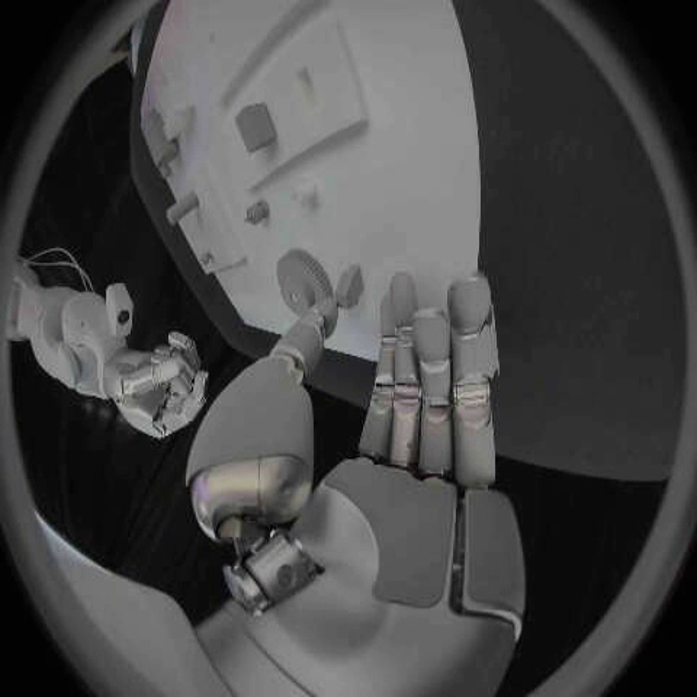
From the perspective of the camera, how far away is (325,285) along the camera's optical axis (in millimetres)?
163

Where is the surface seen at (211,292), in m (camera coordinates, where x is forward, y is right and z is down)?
(0.408, -0.343, -0.113)

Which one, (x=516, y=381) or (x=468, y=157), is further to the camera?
(x=516, y=381)

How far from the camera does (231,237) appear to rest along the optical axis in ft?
0.606

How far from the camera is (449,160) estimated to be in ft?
0.240

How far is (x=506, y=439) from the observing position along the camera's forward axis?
0.628ft

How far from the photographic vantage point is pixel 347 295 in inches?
5.10

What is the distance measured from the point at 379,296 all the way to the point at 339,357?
12.8cm

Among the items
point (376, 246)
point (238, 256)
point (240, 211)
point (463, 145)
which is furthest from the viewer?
point (238, 256)

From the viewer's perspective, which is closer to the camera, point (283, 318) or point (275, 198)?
point (275, 198)

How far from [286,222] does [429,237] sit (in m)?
0.113

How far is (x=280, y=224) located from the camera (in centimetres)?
15.2

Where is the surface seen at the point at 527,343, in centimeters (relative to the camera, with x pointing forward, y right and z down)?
(11.4, 13.2, -0.4)

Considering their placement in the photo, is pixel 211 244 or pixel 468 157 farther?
pixel 211 244

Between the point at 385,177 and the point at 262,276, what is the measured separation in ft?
0.591

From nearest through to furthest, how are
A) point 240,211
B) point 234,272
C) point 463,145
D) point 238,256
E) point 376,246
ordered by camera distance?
point 463,145
point 376,246
point 240,211
point 238,256
point 234,272

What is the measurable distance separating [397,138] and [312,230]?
82mm

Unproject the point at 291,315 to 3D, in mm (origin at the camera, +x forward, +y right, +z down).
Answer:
(250, -78, -36)

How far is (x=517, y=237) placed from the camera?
81mm

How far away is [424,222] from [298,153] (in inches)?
3.23

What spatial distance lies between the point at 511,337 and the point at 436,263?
0.076m

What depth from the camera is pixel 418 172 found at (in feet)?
0.275

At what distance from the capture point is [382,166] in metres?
0.090
